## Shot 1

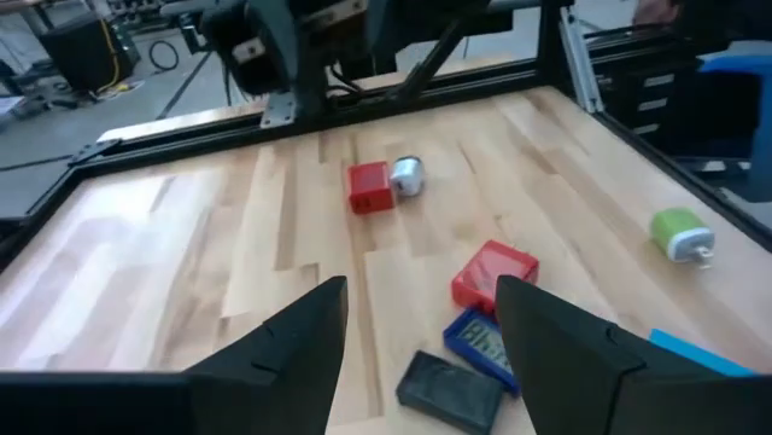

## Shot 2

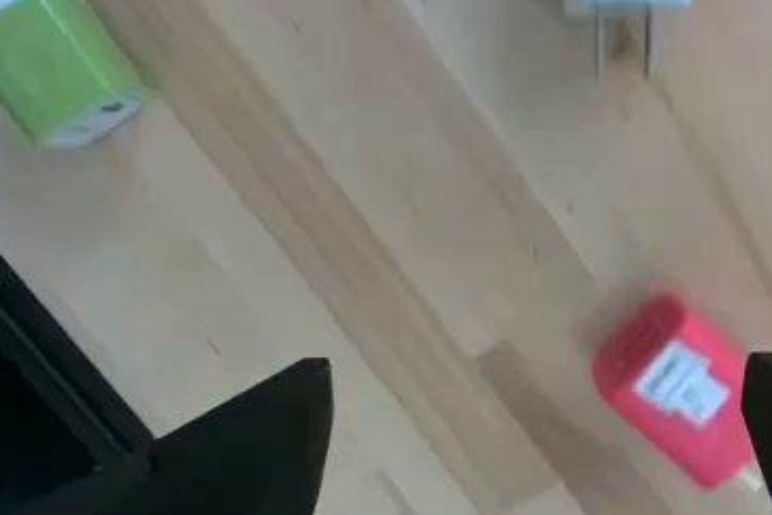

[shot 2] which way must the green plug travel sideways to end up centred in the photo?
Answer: right
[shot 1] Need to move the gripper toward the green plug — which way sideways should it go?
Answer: right
